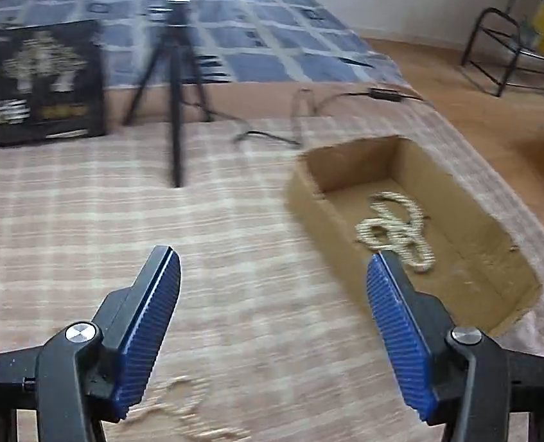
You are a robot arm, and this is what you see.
Q: What is the depth value of the box at (314, 193)? (in centimeters)
A: Looking through the camera, the box at (314, 193) is about 36.5 cm away.
Q: how far away is the spot at (76, 58) from the camera in this shot
(in centimeters)
A: Judging by eye, the spot at (76, 58) is 38.6 cm from the camera.
Q: the depth at the black bag at (22, 85)? (in centimeters)
A: The black bag at (22, 85) appears at a camera distance of 37.5 cm.
Q: Looking at this photo, what's the depth of the spot at (187, 216)? (in centimeters)
A: In camera coordinates, the spot at (187, 216) has a depth of 40.2 cm.
Q: Can you tell how far the black tripod at (175, 96) is from the camera? (in centimeters)
A: In camera coordinates, the black tripod at (175, 96) has a depth of 39.9 cm.
Q: what is distance of the spot at (236, 350) to the camera
(in centimeters)
A: Along the camera's viewing axis, the spot at (236, 350) is 31.4 cm out.
